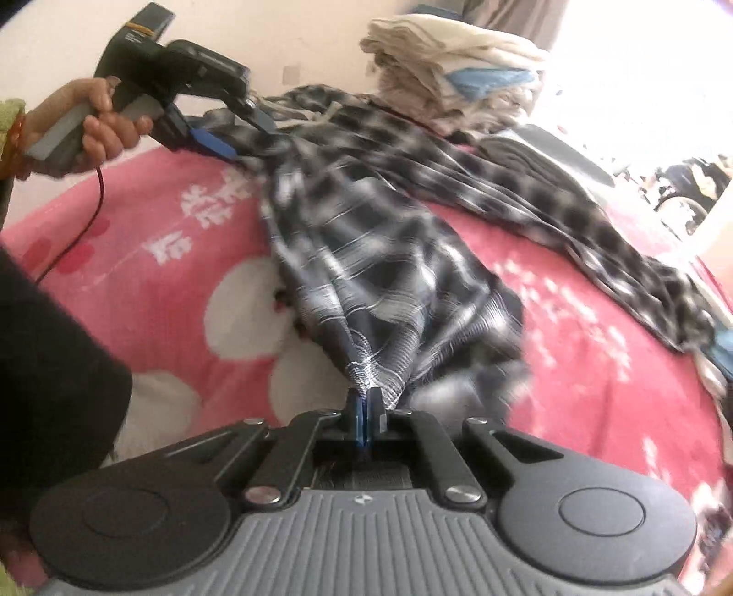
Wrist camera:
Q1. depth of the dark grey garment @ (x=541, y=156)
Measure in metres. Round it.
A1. Depth: 0.44 m.

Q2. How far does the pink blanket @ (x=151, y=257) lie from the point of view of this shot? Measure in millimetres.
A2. 230 mm or so.

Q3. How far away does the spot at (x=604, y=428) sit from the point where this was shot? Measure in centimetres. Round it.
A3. Looks like 22 cm.

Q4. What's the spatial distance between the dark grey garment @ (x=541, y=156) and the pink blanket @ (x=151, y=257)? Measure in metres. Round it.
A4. Around 0.54 m.

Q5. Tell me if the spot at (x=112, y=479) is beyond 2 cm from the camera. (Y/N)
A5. Y

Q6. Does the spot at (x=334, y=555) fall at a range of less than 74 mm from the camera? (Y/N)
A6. Y

